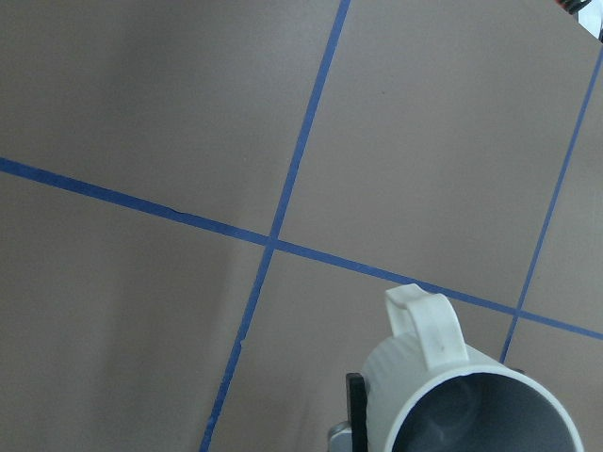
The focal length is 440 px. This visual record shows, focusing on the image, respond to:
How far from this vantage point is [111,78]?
1.148ft

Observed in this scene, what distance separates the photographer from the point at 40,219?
342mm

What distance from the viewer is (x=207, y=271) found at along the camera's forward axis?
406 mm

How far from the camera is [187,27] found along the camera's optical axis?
36.9 centimetres

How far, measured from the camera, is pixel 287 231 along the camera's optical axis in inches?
17.21

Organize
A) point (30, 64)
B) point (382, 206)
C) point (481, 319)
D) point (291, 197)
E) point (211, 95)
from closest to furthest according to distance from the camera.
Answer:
1. point (30, 64)
2. point (211, 95)
3. point (291, 197)
4. point (382, 206)
5. point (481, 319)

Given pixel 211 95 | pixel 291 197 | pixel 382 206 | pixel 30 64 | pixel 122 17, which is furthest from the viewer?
pixel 382 206

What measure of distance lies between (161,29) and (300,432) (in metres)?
0.42

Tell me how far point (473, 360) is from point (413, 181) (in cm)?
33.5

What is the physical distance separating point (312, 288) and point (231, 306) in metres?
0.09

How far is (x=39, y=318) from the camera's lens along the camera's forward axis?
35.1 cm

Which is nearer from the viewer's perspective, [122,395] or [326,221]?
[122,395]

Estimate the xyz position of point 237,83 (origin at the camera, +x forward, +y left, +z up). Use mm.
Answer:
(395, 58, 131)

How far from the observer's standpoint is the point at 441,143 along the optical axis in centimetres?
50.8

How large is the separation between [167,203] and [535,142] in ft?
1.57

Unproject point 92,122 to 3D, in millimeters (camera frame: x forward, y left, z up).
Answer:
(349, 166, 84)

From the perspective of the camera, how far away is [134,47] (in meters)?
0.35

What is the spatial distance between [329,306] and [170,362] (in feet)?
0.56

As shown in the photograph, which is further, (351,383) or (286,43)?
(286,43)

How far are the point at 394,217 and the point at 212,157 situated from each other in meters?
0.21

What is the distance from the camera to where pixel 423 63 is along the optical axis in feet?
1.58

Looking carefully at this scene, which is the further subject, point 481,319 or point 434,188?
point 481,319

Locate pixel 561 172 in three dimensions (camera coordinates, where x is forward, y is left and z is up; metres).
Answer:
(0.611, -0.362, 0.078)
